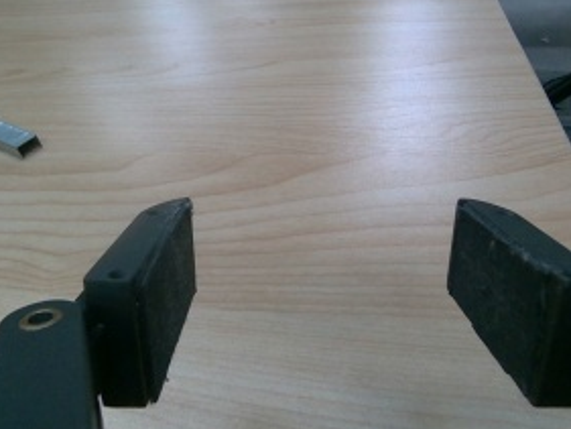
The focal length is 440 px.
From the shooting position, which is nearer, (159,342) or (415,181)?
(159,342)

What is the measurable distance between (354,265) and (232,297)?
0.148ft

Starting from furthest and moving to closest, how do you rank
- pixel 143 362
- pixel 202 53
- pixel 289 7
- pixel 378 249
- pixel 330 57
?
pixel 289 7 → pixel 202 53 → pixel 330 57 → pixel 378 249 → pixel 143 362

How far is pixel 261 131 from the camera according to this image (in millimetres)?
227

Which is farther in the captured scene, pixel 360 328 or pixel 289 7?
pixel 289 7

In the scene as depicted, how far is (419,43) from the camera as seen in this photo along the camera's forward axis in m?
0.28

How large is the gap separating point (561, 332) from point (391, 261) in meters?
0.09

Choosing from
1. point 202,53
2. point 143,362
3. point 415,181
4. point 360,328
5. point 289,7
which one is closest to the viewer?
point 143,362

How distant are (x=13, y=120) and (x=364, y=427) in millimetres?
260

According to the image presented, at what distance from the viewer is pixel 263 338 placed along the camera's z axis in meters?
0.14

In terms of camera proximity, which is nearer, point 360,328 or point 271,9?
point 360,328

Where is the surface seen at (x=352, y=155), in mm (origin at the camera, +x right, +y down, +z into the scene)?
(31, -27, 205)

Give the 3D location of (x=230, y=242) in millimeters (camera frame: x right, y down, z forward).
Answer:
(-22, 11, 175)

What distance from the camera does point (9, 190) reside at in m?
0.21

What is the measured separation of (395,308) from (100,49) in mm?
294

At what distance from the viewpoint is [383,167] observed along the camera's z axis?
0.20 meters

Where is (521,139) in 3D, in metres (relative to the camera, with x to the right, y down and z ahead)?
(0.108, -0.034, 0.200)

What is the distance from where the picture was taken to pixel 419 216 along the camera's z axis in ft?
0.57

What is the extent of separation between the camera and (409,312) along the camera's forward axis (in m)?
0.14

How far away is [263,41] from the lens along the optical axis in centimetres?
30.5

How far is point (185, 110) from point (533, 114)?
18.1cm

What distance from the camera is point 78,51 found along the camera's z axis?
0.33 metres

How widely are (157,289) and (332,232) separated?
4.17 inches
